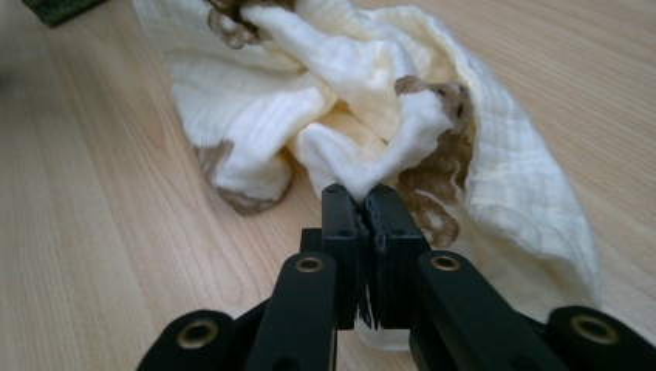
What is the depth value of the cloth located at [372, 99]?
0.125 m
The spot at [540, 53] — depth?
0.176 m
Compare the depth of the spot at [39, 331] and the spot at [51, 59]. Which is farther?
the spot at [51, 59]
how about the spot at [605, 176], is it farther than 0.2 m from the camera
Reply YES or NO.
NO
